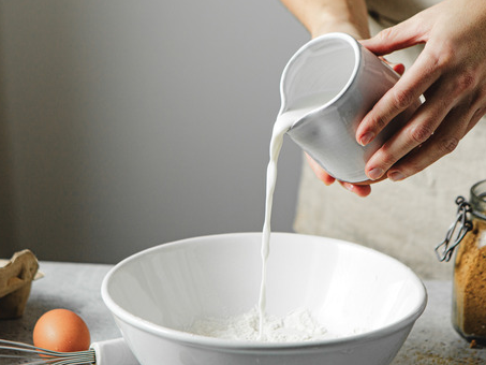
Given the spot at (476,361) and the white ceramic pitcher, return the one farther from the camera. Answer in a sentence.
The spot at (476,361) is deeper.
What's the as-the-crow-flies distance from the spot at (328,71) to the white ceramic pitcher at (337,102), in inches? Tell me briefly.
Around 3.9 inches, point to point.
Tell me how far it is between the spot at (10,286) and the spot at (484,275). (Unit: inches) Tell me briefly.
About 17.6 inches, straight-line.
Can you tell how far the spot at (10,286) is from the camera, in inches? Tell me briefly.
Depth: 42.3 inches.
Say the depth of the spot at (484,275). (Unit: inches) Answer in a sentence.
It's roughly 40.2 inches from the lens.
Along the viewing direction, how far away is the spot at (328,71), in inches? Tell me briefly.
Maybe 38.0 inches.
